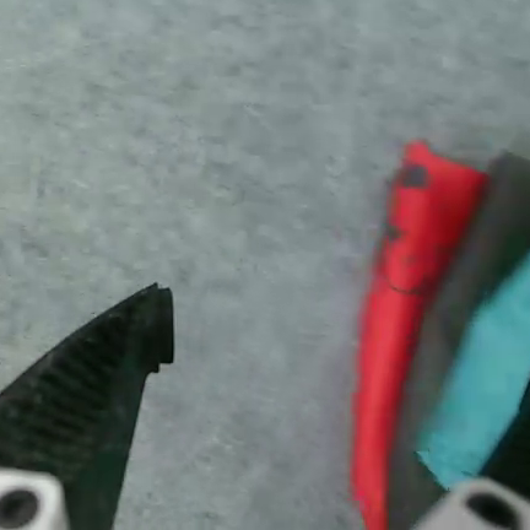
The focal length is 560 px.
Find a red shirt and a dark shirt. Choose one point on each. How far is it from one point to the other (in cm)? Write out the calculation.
Red shirt: at (422, 260), depth ≈ 21.8 cm
Dark shirt: at (496, 237), depth ≈ 21.0 cm
Difference across the image ≈ 2.6 cm
Depth difference = 21.8 - 21.0 = 0.8 cm
Distance = √(difference across the image² + depth difference²) = √(2.6² + 0.8²) = 2.7 cm
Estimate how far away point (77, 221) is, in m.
0.24
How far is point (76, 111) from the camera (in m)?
0.23
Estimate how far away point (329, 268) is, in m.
0.24
